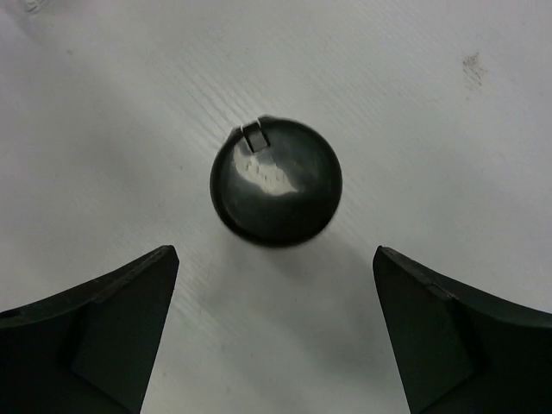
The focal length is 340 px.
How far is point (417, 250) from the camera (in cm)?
20.2
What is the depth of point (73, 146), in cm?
20.9
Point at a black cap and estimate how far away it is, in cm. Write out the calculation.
Pixel: (277, 181)
Edges: (218, 153), (333, 211)
Span in pixels = sqrt((333 - 218)^2 + (211 - 153)^2) = 129 px
Physical span: about 3.9 cm
Depth = focal length * physical span / span in pixels = 340 * 3.9 / 129 = 10.3 cm
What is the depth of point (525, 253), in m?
0.20
